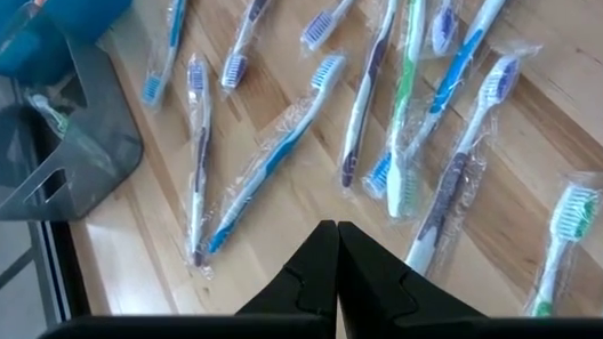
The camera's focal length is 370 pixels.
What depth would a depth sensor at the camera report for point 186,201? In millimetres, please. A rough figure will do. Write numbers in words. Three hundred thirty-four millimetres.
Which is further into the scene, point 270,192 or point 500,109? Point 270,192.
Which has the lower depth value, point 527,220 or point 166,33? Point 527,220.
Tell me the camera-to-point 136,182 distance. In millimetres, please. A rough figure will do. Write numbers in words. Three hundred seventy-two millimetres.
